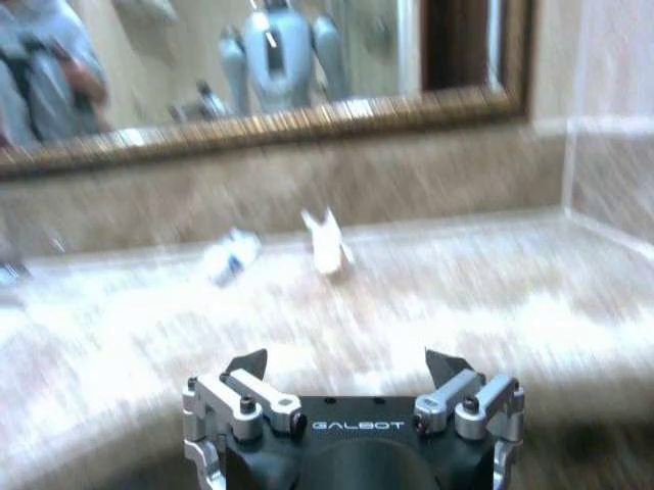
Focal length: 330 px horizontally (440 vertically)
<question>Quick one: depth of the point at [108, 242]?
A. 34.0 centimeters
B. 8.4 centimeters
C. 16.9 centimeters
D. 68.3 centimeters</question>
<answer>D</answer>
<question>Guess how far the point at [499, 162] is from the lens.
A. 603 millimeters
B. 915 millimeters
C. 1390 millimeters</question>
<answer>A</answer>
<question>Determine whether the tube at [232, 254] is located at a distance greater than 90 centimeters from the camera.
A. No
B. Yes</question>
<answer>A</answer>
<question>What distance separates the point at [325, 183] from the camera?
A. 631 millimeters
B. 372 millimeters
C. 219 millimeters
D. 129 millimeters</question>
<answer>A</answer>
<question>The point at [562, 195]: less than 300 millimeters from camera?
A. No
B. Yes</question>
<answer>A</answer>
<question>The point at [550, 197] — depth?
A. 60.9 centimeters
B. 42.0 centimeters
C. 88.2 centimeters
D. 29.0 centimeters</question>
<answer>A</answer>
